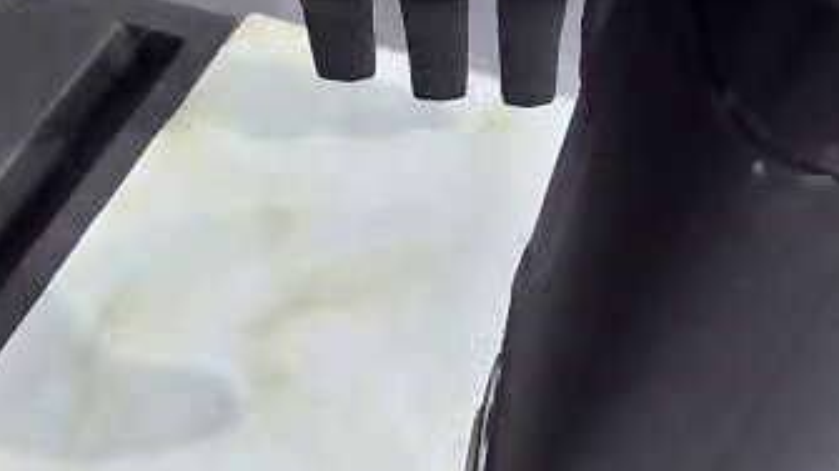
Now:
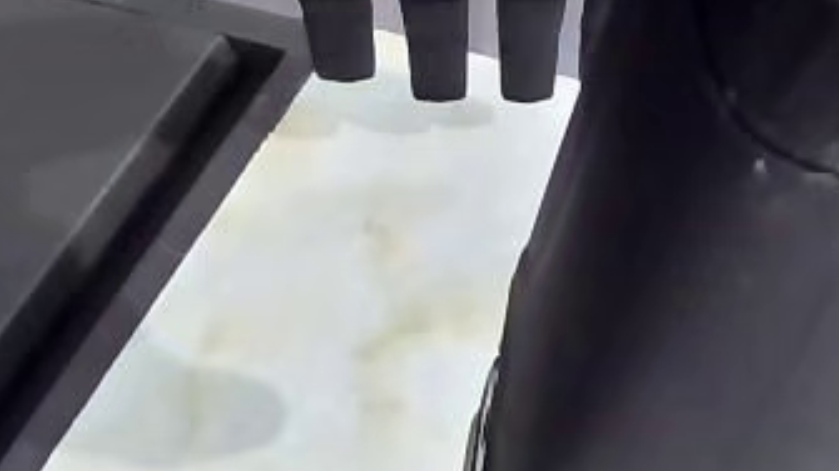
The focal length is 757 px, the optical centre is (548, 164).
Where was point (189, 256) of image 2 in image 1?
[85, 239]
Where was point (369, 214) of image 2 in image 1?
[265, 197]
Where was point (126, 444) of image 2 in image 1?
[19, 418]
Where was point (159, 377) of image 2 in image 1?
[53, 352]
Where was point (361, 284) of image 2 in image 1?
[255, 264]
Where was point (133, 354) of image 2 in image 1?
[28, 332]
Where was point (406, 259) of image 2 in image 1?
[300, 240]
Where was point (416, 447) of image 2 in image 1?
[303, 414]
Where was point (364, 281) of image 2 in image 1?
[258, 262]
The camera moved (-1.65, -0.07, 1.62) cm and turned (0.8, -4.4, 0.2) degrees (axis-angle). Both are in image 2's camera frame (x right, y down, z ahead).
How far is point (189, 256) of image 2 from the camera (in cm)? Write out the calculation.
Match in image 1: (85, 239)
Lens distortion: small
Without the rotation = (85, 239) rotated by (-0.8, 4.4, -0.2) degrees = (161, 248)
Parallax in x = 161 - 189 = -28 px
Pixels from centre = 161 - 548 = -387 px
Depth = (focal length × move right - pixels from centre × move ahead) / parallax = (757 × (-1.65) - (-387) × 1.62) / (-28) = (-1249.05 - (-626.94)) / (-28) = -622.11 / (-28) = 22.2 cm
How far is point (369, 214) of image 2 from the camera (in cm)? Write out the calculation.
Match in image 1: (265, 197)
Lens distortion: small
Without the rotation = (265, 197) rotated by (-0.8, 4.4, -0.2) degrees = (329, 208)
Parallax in x = 329 - 369 = -40 px
Pixels from centre = 329 - 548 = -219 px
Depth = (focal length × move right - pixels from centre × move ahead) / parallax = (757 × (-1.65) - (-219) × 1.62) / (-40) = (-1249.05 - (-354.78)) / (-40) = -894.27 / (-40) = 22.4 cm
